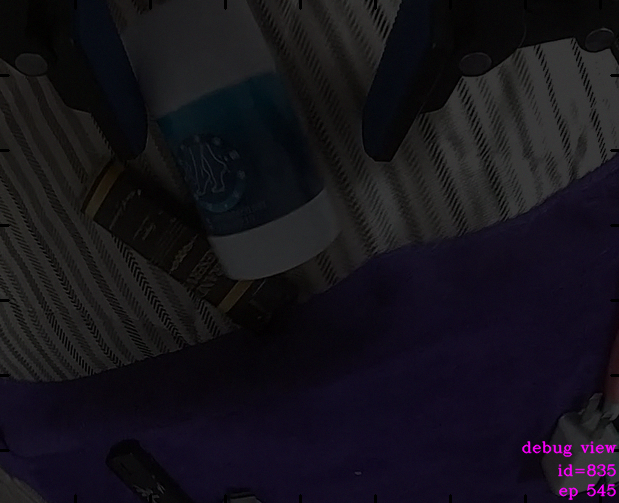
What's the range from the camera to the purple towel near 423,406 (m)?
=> 0.169 m.
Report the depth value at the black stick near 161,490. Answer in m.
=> 0.179 m.
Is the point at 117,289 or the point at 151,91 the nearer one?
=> The point at 151,91.
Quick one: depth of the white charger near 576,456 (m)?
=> 0.152 m.
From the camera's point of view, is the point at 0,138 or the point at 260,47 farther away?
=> The point at 0,138.
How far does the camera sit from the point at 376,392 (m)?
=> 0.166 m.
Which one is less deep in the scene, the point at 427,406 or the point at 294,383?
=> The point at 294,383.
